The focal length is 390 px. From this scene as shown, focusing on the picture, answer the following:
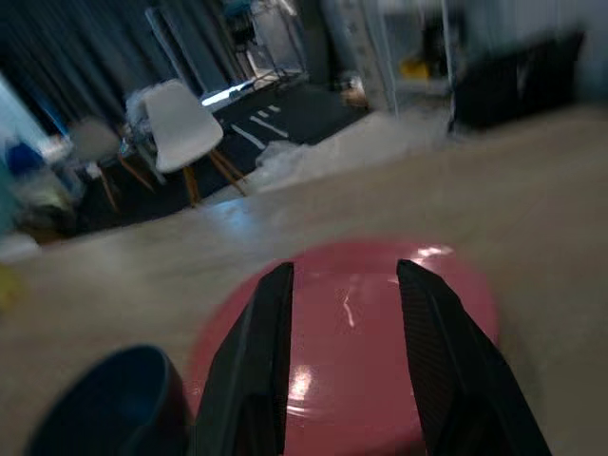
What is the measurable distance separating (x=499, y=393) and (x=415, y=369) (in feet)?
0.09

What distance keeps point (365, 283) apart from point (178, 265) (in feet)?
0.81

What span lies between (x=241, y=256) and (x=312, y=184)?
13.9 cm

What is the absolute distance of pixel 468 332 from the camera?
0.07m

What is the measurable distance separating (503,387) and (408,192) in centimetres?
33.9

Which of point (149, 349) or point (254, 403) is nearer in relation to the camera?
point (254, 403)

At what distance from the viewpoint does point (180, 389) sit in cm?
21.5

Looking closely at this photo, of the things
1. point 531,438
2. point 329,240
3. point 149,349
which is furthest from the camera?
point 329,240

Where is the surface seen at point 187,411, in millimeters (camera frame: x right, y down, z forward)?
(-66, 107, 215)

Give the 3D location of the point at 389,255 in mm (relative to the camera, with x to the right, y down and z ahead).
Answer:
(67, 26, 304)

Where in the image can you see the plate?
(351, 352)

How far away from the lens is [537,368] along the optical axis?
20.3cm

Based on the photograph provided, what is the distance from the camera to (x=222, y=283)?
0.39 m

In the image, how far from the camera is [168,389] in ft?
0.67

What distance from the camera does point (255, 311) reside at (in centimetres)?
8.0

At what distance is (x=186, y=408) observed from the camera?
216 millimetres

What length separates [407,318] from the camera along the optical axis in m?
0.10

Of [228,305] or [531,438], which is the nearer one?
[531,438]
